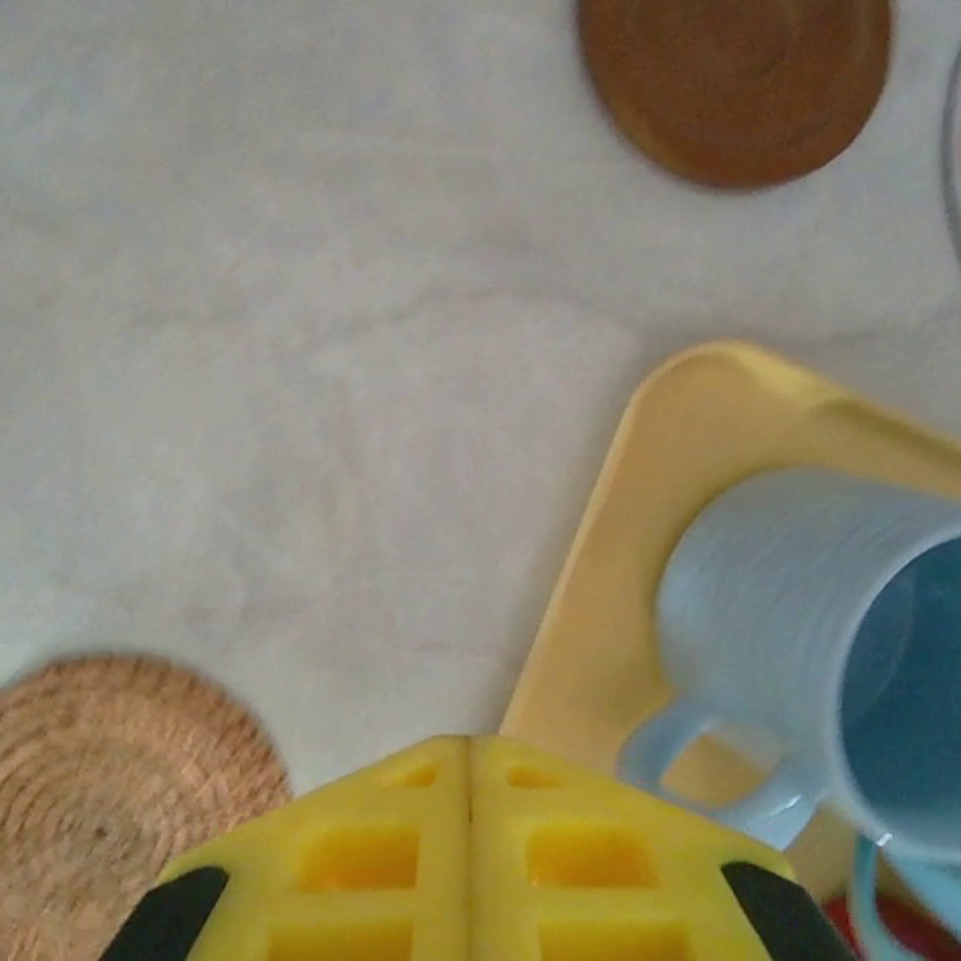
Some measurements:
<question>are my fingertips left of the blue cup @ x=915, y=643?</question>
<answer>yes</answer>
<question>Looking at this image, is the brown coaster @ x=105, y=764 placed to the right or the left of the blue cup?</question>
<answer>left</answer>
